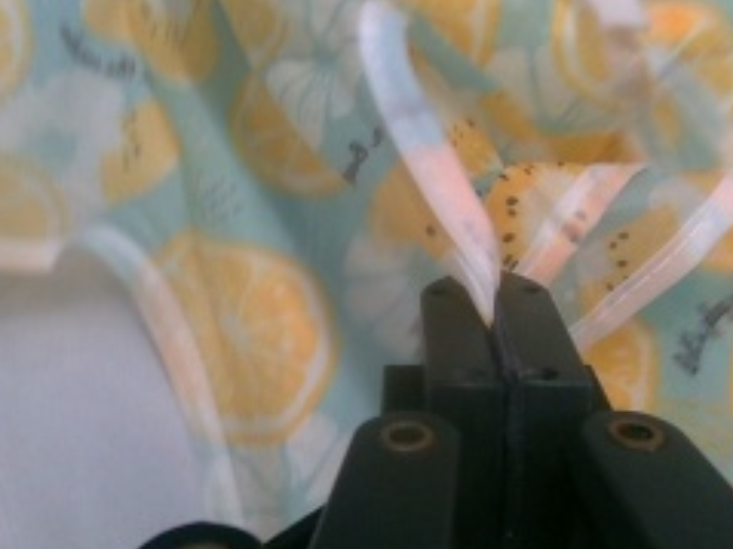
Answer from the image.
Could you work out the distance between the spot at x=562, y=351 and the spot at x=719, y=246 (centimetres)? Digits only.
9.5
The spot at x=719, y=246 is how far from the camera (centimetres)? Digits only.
15.7
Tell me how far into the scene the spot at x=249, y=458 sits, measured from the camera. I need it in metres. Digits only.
0.151
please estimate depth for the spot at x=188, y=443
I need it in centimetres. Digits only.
15.6
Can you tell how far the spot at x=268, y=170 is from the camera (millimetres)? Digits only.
180
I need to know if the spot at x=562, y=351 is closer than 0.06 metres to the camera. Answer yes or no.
no
